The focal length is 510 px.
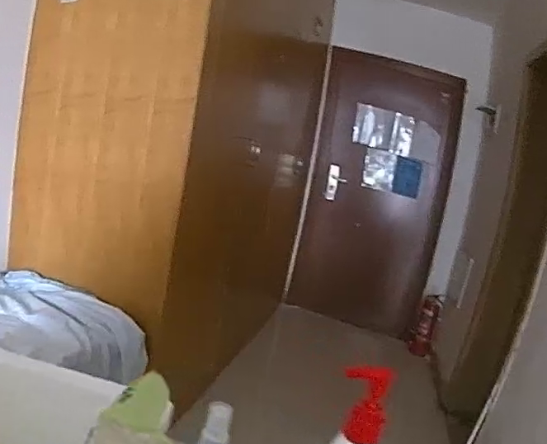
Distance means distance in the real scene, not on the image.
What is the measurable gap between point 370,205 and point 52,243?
2679 mm

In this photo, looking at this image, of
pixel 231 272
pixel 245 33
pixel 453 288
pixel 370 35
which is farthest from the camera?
pixel 370 35

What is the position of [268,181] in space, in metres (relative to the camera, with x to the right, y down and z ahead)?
(-0.018, -0.197, 2.463)

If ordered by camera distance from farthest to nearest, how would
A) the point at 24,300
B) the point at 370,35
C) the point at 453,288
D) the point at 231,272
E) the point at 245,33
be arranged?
the point at 370,35 > the point at 453,288 > the point at 231,272 > the point at 245,33 > the point at 24,300

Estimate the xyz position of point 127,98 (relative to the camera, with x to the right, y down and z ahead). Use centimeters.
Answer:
(-39.3, -36.8, 139.5)

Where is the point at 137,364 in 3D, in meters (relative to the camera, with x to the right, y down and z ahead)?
(-0.385, 0.404, 1.361)

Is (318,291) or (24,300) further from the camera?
(318,291)

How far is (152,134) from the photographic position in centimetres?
139.1

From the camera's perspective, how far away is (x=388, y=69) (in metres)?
3.663

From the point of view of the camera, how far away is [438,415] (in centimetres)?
257.9

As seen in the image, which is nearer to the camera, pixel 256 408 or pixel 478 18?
pixel 256 408

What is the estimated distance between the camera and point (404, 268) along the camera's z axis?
12.269 ft

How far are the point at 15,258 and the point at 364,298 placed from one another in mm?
2792

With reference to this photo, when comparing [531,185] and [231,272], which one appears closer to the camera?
[231,272]

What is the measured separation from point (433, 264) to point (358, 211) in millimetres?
679

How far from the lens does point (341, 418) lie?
2262 millimetres

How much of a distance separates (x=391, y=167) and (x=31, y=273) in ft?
9.287

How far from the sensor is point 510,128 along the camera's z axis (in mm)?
2746

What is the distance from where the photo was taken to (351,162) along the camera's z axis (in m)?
3.764

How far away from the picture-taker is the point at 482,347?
2.575m

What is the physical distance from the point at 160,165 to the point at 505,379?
1562mm

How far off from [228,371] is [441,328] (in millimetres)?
1716

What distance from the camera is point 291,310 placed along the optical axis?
377.1 centimetres
